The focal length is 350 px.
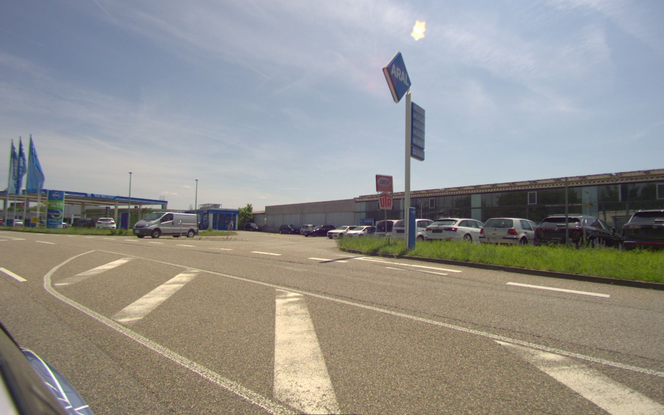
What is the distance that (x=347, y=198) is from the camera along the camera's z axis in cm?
4451

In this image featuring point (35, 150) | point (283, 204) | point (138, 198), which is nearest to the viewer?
point (35, 150)

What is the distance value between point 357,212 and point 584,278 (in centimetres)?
3556

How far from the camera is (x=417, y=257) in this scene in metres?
10.5

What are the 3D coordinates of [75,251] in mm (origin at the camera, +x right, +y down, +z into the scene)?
(-9632, 1684, 13228)

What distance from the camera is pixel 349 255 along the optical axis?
36.9ft

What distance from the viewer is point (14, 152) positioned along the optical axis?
3971cm

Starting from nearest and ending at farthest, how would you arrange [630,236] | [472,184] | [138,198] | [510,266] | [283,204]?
[510,266] < [630,236] < [472,184] < [283,204] < [138,198]

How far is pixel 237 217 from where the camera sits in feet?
214

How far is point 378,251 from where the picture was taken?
1210 centimetres

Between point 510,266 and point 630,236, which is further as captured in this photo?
point 630,236

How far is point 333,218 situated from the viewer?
4685 centimetres

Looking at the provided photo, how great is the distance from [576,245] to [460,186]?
23074 millimetres

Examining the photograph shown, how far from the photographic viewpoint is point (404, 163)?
47.6 ft

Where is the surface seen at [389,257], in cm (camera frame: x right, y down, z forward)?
(195, 154, 1076)

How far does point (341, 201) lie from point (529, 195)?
23.2 metres

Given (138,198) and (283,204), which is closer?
(283,204)

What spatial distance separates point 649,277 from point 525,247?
3528 mm

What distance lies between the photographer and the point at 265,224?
2498 inches

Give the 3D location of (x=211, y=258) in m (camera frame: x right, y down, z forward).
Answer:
(-3.58, 1.59, 10.75)

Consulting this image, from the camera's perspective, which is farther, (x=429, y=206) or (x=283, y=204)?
(x=283, y=204)

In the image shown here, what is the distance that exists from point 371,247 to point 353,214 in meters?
31.1

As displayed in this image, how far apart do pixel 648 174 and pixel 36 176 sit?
181 feet
